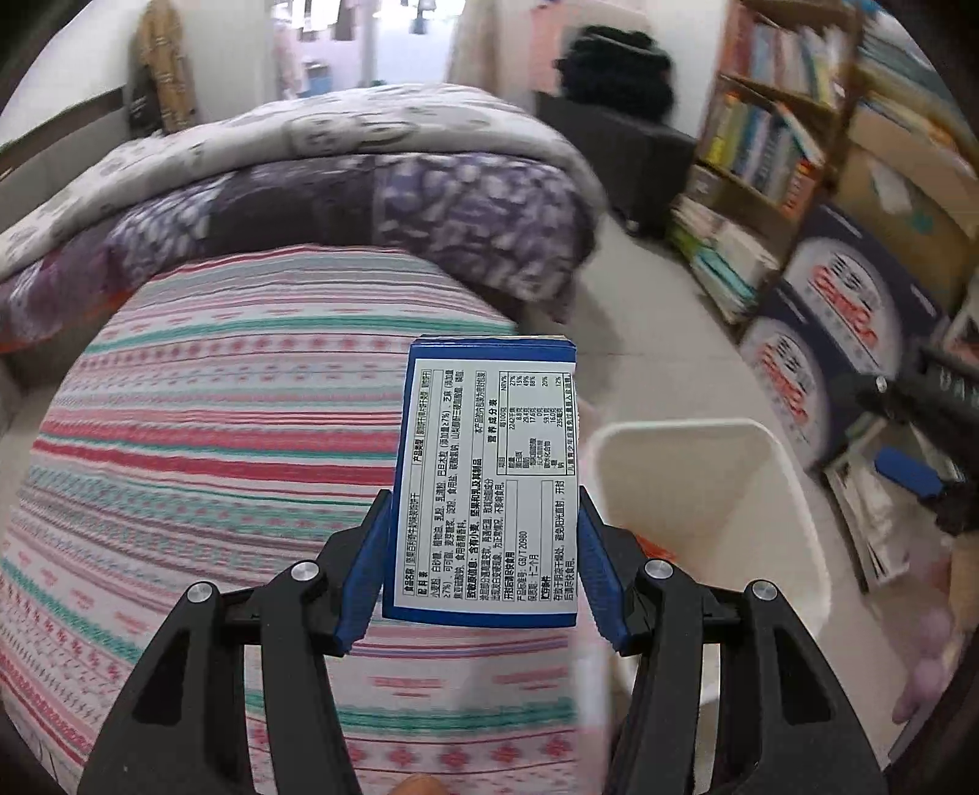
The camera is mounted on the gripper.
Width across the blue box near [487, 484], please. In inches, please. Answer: 2.2 inches
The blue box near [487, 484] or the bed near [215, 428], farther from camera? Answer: The bed
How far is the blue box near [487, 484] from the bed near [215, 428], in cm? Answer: 26.4 centimetres
